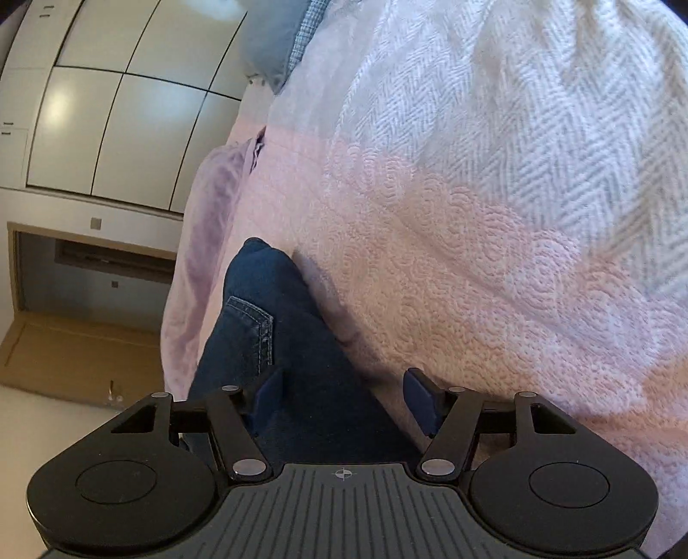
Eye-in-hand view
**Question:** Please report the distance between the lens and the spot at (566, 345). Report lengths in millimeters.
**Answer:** The camera is 107 mm from the spot at (566, 345).

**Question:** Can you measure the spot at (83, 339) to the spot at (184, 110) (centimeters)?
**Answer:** The distance is about 182.3 cm.

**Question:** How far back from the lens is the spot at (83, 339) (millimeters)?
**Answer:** I'd say 1854 mm.

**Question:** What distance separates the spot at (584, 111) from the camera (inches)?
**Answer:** 3.8 in from the camera.

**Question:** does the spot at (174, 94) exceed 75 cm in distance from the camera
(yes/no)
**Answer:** Yes.

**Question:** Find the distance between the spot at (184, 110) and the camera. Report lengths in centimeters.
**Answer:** That's 163.3 cm.

